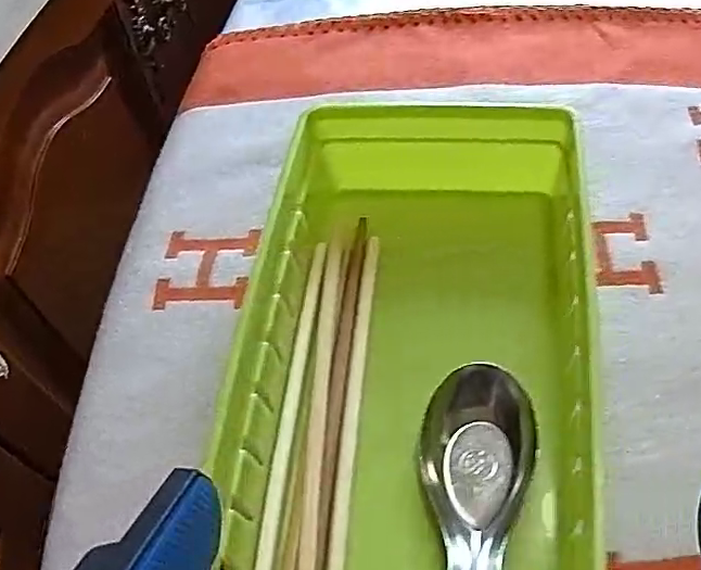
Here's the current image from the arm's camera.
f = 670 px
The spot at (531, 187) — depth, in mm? About 290 mm.
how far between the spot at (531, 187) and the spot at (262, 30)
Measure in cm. About 22.5 cm apart.
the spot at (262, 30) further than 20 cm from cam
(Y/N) Y
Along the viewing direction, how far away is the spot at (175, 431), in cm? The spot at (175, 431) sits about 25.2 cm away.
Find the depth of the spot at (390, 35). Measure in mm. Close to 389 mm.
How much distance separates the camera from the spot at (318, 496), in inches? Approximately 8.6 in.
